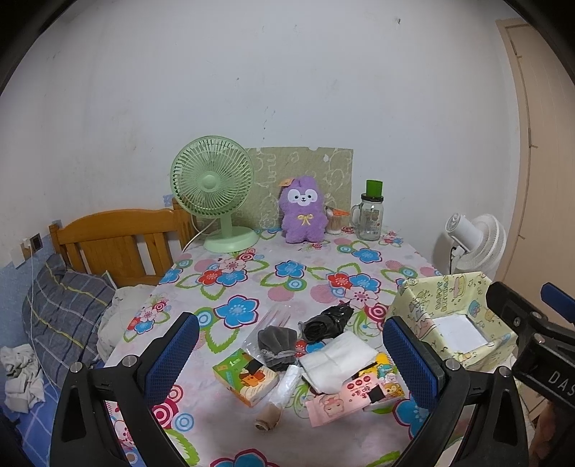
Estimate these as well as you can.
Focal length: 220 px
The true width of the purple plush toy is 5 inches.
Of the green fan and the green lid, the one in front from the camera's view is the green fan.
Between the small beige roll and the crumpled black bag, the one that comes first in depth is the small beige roll.
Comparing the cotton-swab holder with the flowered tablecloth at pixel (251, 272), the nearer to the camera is the flowered tablecloth.
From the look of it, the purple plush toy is 26 inches from the camera.
